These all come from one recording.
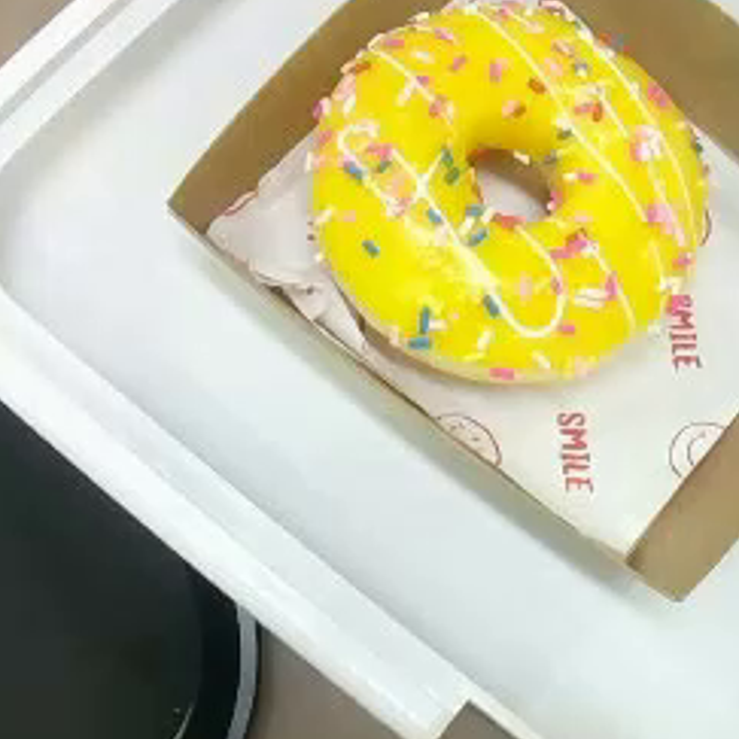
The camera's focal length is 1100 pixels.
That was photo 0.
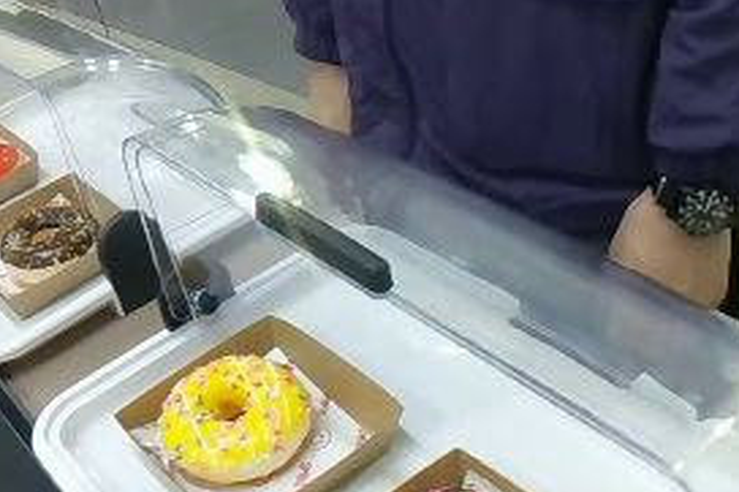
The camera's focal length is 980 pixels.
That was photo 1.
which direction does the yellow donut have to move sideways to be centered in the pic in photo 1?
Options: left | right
right
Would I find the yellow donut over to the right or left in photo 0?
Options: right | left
right
